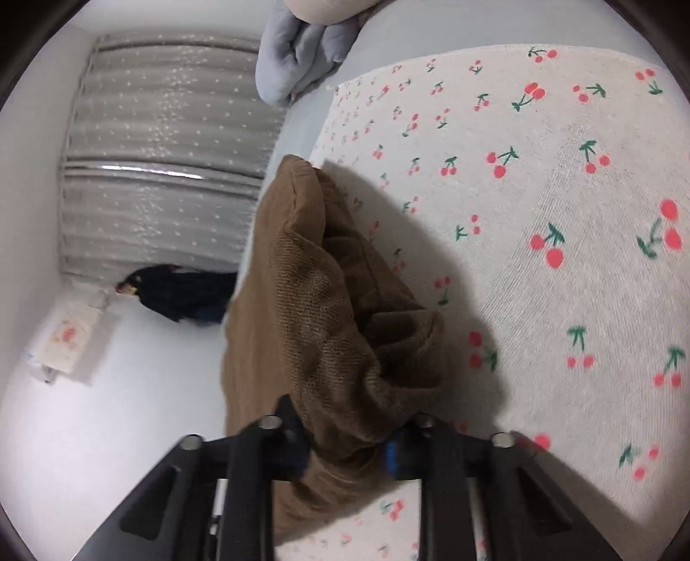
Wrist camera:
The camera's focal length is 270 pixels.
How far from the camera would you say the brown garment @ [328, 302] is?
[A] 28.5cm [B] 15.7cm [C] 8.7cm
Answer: [C] 8.7cm
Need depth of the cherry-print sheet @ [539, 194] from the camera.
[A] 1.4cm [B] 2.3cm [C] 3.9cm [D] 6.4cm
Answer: [D] 6.4cm
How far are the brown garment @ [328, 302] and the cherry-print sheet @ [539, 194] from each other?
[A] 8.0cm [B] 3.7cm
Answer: [A] 8.0cm
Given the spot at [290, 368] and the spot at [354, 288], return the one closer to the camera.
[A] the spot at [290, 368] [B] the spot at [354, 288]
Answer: [A] the spot at [290, 368]
